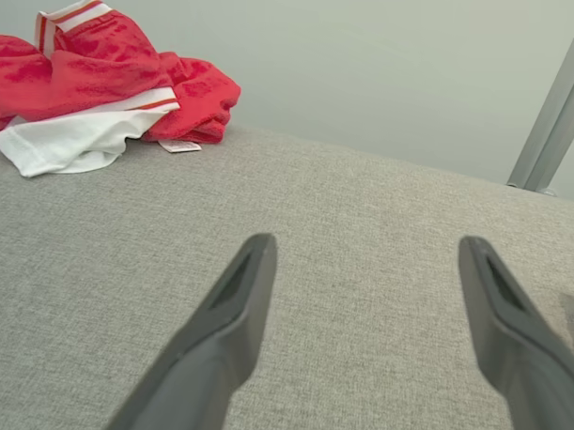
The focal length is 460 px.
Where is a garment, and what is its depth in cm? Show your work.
Location: (74, 77)
Opposite edges: (57, 10), (92, 168)
Apparent span = √((92 - 57)² + (168 - 10)²) = 162 px
Real span ≈ 12.1 cm
Depth = focal length · real span / apparent span = 460 · 12.1 / 162 = 34.4 cm
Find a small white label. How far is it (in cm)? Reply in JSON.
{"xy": [175, 145], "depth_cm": 37.6}
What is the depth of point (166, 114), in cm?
37.1
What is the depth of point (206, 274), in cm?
26.2
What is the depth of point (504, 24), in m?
0.644
